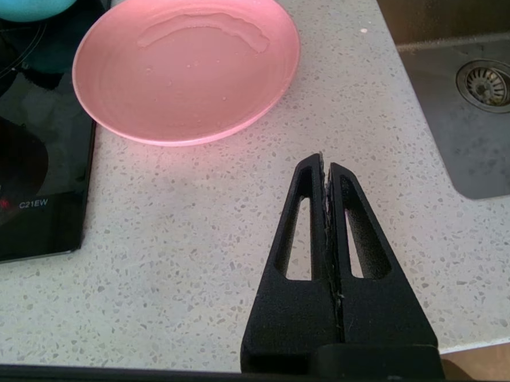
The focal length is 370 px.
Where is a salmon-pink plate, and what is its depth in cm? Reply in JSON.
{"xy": [186, 58], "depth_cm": 36.8}
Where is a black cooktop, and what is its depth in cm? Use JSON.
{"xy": [3, 203], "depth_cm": 29.6}
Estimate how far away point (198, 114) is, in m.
0.327
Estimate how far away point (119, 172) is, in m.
0.308
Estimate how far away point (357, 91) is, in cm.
33.5
